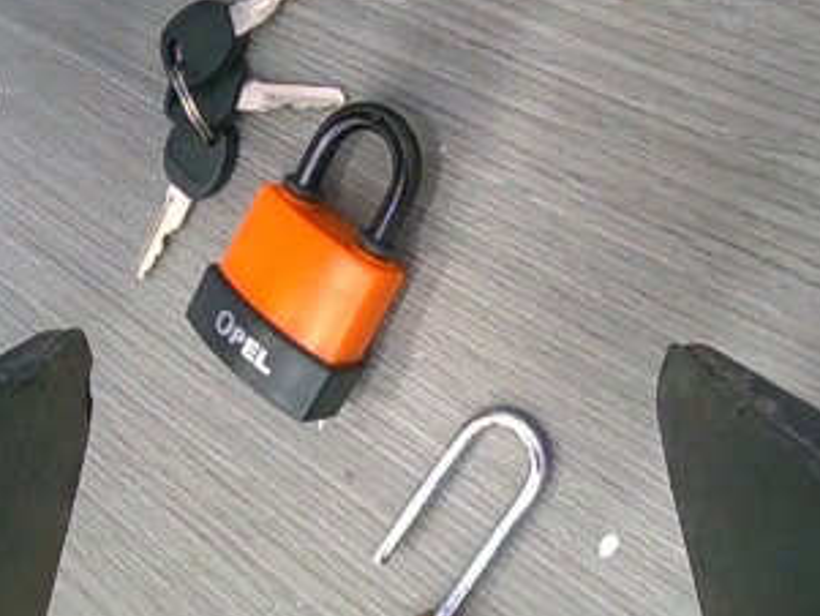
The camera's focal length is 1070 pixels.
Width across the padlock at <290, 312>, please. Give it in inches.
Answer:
Roughly 1.6 in
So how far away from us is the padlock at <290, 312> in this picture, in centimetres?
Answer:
Roughly 25.0 cm
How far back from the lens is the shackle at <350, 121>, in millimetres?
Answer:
Roughly 252 mm
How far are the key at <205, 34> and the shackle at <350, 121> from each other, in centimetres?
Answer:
Roughly 5.3 cm
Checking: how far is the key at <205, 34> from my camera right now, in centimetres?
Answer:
Roughly 27.7 cm
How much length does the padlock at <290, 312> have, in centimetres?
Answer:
Roughly 7.1 cm
